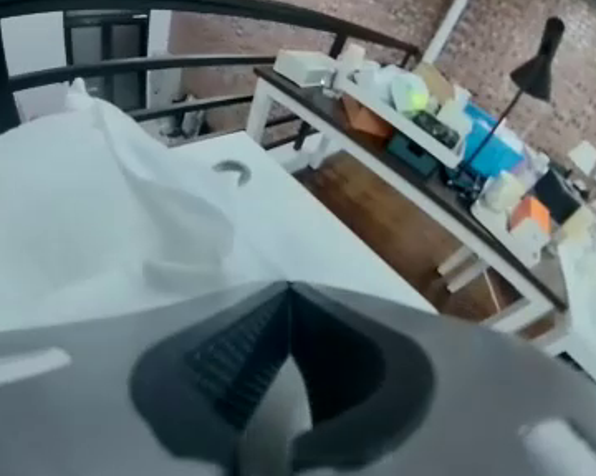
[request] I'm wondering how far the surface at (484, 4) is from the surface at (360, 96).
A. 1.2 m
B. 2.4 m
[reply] B
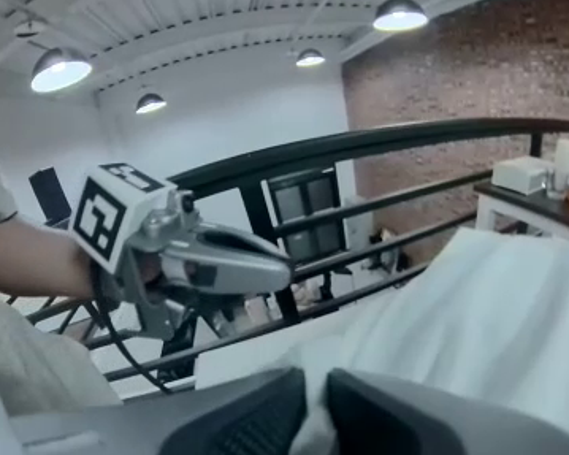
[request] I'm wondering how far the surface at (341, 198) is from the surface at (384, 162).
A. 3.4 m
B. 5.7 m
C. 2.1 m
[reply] C
